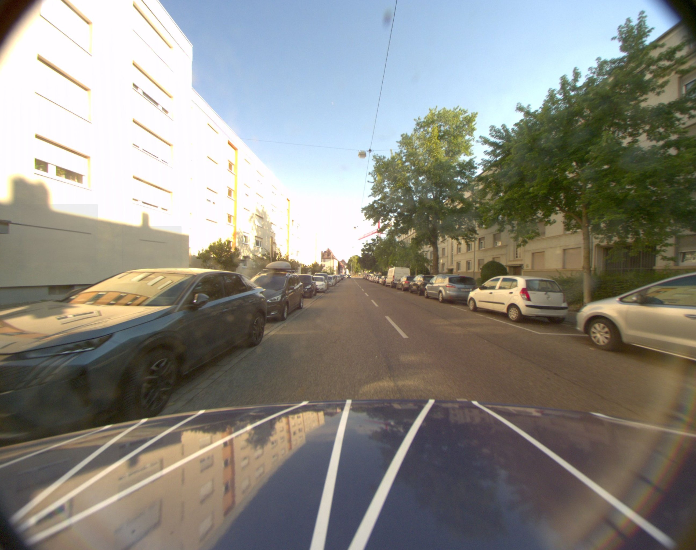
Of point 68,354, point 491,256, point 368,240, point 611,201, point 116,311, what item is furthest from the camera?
point 368,240

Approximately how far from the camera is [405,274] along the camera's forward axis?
28.2m

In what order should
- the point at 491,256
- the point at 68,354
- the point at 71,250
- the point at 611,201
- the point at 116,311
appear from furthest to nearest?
the point at 491,256 > the point at 71,250 > the point at 611,201 > the point at 116,311 > the point at 68,354

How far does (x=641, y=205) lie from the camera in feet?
29.7

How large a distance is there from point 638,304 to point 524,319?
11.1 feet

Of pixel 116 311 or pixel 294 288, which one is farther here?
pixel 294 288

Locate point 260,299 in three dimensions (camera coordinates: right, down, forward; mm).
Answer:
(-2080, 504, 5722)

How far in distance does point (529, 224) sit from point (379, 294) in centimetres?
1039

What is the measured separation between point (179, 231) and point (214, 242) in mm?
7678

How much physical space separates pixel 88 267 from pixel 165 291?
31.3 feet

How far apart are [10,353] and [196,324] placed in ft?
5.01

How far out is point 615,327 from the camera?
181 inches

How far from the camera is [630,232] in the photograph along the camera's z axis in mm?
10771

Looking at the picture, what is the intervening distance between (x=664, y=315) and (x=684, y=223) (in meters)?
9.53

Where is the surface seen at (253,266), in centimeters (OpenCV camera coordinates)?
(-1188, -138, 3021)

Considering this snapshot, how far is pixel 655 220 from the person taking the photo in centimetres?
917

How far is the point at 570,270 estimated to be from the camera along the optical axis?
20.2 m

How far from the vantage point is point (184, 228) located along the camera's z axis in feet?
50.6

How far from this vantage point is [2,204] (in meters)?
7.71

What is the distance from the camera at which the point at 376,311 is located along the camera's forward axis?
10523mm

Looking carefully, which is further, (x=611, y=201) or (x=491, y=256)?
(x=491, y=256)

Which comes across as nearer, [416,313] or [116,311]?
[116,311]

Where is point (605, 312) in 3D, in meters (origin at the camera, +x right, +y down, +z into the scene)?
(5.18, 0.70, 4.94)
